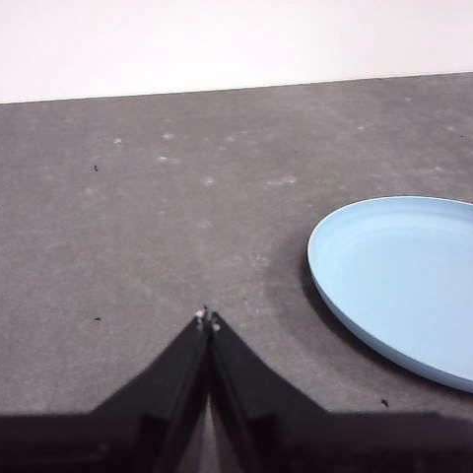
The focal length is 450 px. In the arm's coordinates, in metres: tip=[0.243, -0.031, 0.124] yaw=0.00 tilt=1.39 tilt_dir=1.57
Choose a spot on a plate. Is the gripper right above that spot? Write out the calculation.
Plate: at (415, 271)
Spot straight below the gripper: below the image
Error right in the image ≈ 0.151 m
Error up in the image ≈ 0.183 m
Image right, in the arm's axes = (cos(yaw), sin(yaw)) = (cos(0.00), sin(0.00)) = (1.000, 0.000)
Image up, in the arm's axes = (-sin(yaw), cos(yaw)) = (0.000, 1.000)
Move = error right × image right + error up × image up = 0.151 × (1.000, 0.000) + 0.183 × (0.000, 1.000) = (0.151, 0.183) m
New position = tip + move = (0.243, -0.031) + (0.151, 0.183) = (0.394, 0.152) m
Length of the move = √(0.151² + 0.183²) = 0.237 m
Lined up (within 0.02 m)? 0.237 ≥ 0.02, so no
